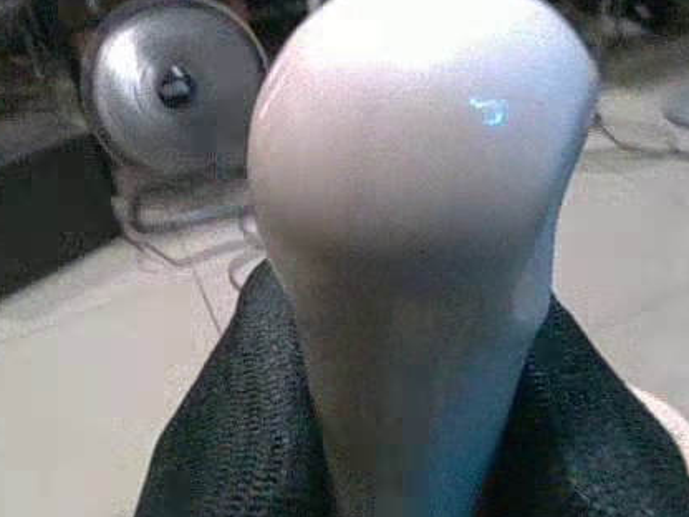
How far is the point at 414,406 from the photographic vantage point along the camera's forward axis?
2.29 inches

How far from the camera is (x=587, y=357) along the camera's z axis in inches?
2.69

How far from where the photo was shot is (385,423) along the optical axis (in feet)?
0.195

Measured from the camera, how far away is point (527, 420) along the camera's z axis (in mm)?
67

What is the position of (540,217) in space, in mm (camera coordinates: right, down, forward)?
(17, -4, 59)

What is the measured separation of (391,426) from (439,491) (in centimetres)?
1.0

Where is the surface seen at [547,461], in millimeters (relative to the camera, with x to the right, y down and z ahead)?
(19, 19, 63)

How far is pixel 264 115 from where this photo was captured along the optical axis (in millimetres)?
62

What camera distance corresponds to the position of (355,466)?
0.064 m

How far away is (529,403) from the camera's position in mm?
67

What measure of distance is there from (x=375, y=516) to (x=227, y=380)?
20mm

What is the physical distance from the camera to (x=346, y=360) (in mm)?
57

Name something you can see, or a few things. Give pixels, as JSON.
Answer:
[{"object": "broom", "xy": [414, 247]}]
